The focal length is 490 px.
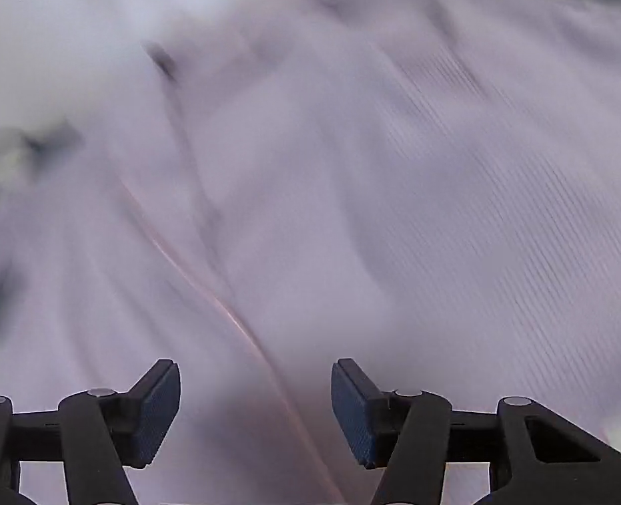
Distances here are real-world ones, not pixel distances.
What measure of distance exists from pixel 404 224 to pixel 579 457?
237 mm

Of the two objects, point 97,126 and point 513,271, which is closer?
point 513,271

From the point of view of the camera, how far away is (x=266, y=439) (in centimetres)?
26.1

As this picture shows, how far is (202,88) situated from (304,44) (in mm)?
123

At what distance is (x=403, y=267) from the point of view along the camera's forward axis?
291 mm

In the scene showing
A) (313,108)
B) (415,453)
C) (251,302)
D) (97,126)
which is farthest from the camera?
(97,126)

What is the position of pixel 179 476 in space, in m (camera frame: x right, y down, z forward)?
(-0.073, 0.130, 0.263)

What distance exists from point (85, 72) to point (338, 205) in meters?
0.492

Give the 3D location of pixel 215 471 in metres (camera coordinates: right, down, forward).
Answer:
(-0.051, 0.123, 0.259)

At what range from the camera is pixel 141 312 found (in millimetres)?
346

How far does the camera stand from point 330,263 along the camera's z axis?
315 mm

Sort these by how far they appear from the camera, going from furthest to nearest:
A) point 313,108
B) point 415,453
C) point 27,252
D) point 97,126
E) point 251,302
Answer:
point 97,126 > point 27,252 > point 313,108 > point 251,302 > point 415,453

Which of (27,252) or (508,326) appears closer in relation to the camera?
(508,326)

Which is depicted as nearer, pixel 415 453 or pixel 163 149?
pixel 415 453

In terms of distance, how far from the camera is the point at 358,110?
14.18 inches

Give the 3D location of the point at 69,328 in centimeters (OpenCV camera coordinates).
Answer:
(-19.0, 6.1, 36.3)

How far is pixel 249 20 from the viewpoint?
579 mm

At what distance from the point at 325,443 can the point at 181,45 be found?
53.3 centimetres

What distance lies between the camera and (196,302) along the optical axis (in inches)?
13.18

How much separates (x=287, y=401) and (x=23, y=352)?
0.826ft

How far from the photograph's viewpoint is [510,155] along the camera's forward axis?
29.8 centimetres

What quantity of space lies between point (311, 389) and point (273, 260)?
3.83 inches

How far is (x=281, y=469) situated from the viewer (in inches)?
9.74
